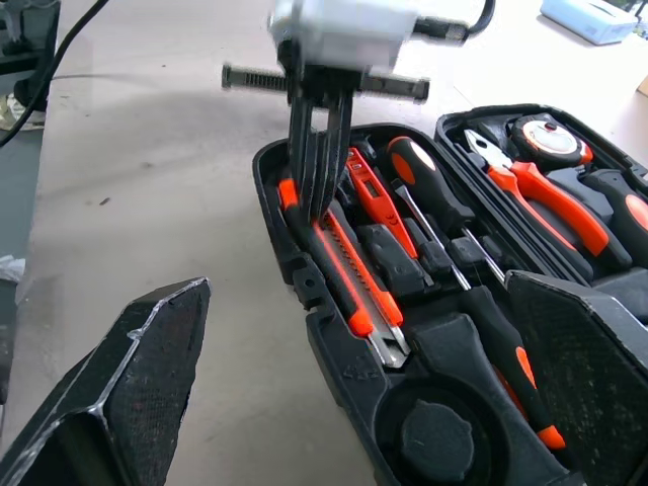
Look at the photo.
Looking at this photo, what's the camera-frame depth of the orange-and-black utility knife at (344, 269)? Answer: Estimated at 0.220m.
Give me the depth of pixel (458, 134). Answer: 0.311m from the camera.
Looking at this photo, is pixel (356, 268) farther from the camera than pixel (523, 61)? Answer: No
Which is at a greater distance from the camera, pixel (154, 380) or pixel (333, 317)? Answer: It would be pixel (333, 317).
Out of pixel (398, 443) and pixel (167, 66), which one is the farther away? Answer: Pixel (167, 66).
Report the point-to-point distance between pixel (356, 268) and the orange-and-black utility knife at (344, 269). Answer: Just about 0.007m.
